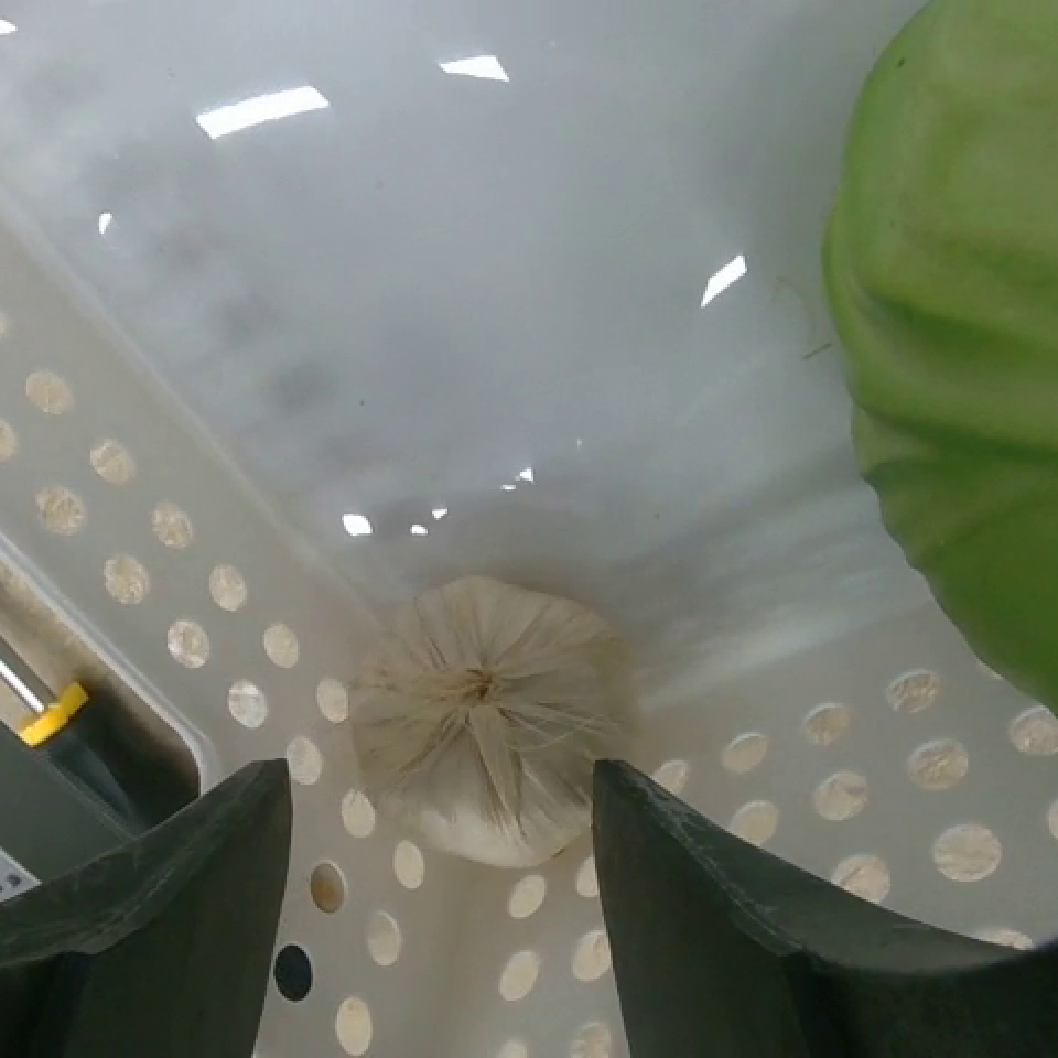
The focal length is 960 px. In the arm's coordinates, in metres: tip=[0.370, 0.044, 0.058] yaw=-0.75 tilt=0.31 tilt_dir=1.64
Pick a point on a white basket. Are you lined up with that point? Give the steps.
White basket: pixel (371, 347)
Going straight down, the gripper lands at: (465, 678)
Offset right in the picture ≈ -0.021 m
Offset up in the picture ≈ 0.052 m
Picture right, in the arm's axes = (cos(yaw), sin(yaw)) = (cos(-0.75), sin(-0.75)) = (0.732, -0.682)
Picture up, in the arm's axes = (-sin(yaw), cos(yaw)) = (0.682, 0.732)
Move = offset right × picture right + offset up × picture up = -0.021 × (0.732, -0.682) + 0.052 × (0.682, 0.732) = (0.020, 0.052) m
Goal = tip + move = (0.370, 0.044) + (0.020, 0.052) = (0.390, 0.096) m
Length of the move = √(0.020² + 0.052²) = 0.056 m
Lined up (within 0.02 m)? 0.056 ≥ 0.02, so no
